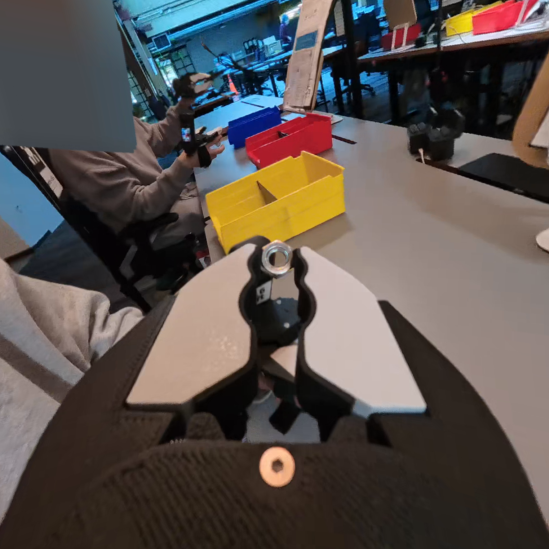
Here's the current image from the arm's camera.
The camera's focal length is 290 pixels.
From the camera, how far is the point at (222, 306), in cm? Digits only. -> 9.3
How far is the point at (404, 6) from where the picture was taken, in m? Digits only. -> 2.149
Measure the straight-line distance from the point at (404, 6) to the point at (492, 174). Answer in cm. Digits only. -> 248.0
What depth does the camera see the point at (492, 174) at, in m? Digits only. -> 0.586
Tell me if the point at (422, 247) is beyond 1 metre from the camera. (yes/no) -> no
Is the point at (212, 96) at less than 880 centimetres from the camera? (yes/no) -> yes
